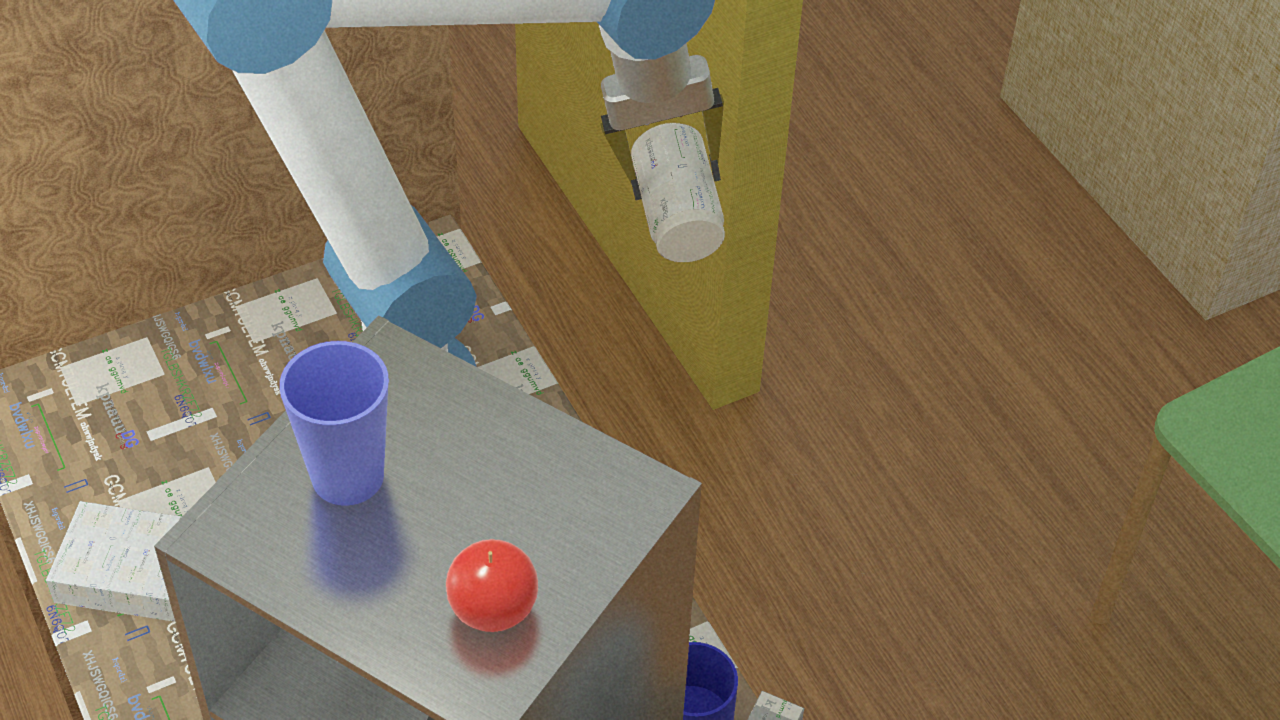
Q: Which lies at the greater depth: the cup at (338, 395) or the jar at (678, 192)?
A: the jar
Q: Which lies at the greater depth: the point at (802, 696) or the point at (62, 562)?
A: the point at (802, 696)
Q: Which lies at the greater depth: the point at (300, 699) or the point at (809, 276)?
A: the point at (809, 276)
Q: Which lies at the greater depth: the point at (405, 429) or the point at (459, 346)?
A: the point at (459, 346)
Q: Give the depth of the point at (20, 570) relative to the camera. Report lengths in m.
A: around 2.30 meters
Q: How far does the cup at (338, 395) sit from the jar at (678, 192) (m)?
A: around 0.68 meters
